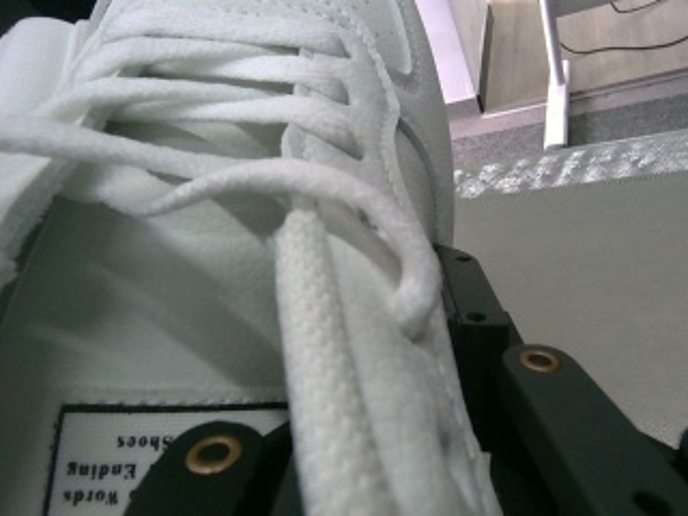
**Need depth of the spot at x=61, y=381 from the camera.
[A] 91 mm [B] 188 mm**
A

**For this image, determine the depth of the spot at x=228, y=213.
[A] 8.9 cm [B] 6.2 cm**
A

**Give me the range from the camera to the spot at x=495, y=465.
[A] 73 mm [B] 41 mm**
A

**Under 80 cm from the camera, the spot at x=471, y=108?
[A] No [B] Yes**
A

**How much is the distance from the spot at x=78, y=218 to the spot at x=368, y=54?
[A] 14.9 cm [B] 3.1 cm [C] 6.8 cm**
C

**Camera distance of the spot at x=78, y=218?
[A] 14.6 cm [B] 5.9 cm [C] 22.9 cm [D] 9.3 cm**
D

